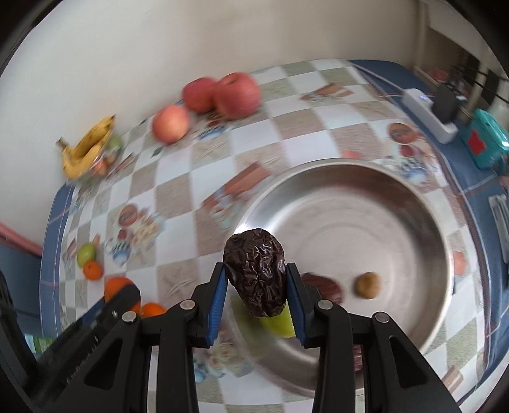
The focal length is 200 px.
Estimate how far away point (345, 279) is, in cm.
16.8
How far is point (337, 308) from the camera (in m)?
0.072
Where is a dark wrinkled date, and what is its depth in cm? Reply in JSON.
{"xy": [254, 272], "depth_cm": 10.5}
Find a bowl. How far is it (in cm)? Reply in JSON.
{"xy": [414, 203], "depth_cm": 15.0}
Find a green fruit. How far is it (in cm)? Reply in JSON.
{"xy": [280, 322], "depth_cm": 14.0}
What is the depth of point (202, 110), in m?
0.310
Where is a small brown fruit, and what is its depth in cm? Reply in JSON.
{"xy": [367, 285], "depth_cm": 14.2}
